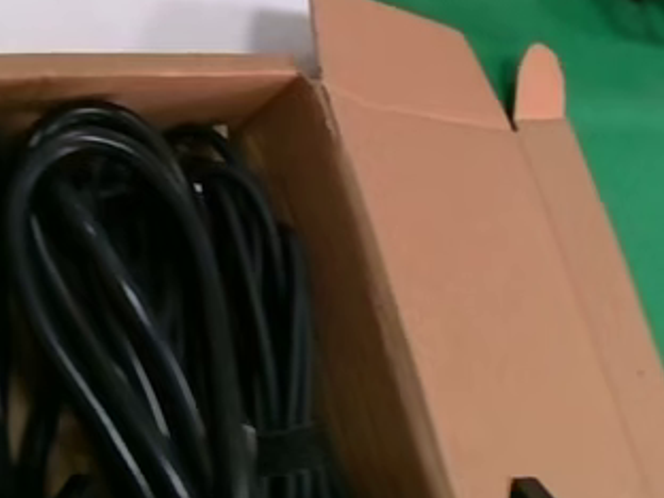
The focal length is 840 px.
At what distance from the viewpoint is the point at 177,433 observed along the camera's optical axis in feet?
0.678

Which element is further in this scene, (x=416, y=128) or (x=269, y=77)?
(x=416, y=128)

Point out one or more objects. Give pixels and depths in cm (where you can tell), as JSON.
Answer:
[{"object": "tied cables", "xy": [67, 360]}, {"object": "lid", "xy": [511, 294], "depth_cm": 33.5}]

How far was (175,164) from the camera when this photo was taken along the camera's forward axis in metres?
0.223

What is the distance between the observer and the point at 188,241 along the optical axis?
0.721 ft

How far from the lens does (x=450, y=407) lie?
0.285 meters

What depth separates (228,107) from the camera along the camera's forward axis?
257 mm

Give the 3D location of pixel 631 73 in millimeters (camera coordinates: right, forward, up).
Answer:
(169, 480, 100)

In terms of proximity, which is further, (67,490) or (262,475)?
(262,475)

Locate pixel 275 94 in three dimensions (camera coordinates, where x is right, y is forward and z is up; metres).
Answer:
(-0.018, 0.260, 0.049)

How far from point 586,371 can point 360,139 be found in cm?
15.2

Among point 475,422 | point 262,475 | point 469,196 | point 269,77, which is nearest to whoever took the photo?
point 262,475

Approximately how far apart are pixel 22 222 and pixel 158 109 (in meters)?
0.062

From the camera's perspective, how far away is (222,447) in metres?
0.210

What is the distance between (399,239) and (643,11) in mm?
310

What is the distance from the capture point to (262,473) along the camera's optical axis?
0.733ft

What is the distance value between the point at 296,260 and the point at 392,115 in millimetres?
87

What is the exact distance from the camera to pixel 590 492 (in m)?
0.338
